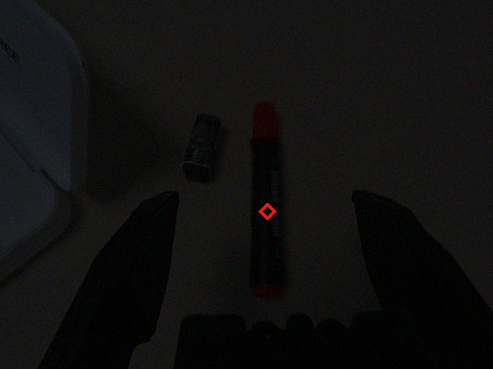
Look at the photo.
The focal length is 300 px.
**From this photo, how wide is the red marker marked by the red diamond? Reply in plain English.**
Around 0.018 m across.

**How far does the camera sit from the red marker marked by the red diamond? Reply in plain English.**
Around 0.169 m.

